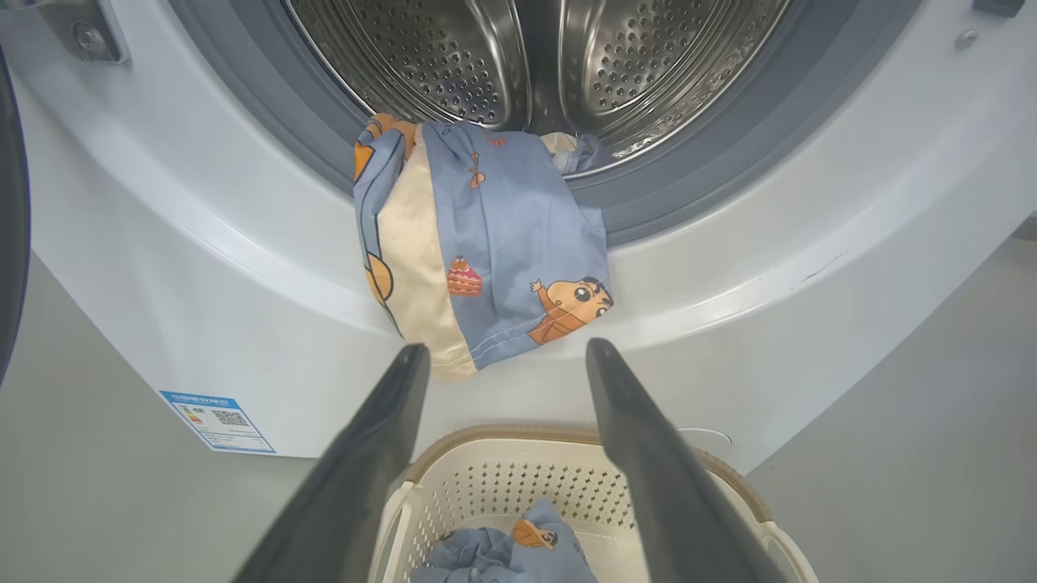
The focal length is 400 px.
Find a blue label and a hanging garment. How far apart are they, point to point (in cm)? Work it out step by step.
Blue label: at (217, 422), depth ≈ 35.3 cm
Hanging garment: at (505, 350), depth ≈ 22.6 cm
Offset across the image ≈ 27.6 cm
Depth offset = 35.3 − 22.6 = 12.7 cm
Total distance = √(offset across the image² + depth offset²) = √(27.6² + 12.7²) = 30.4 cm
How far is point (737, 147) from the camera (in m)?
0.197
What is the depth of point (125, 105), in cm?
17.5
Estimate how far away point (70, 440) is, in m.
0.406
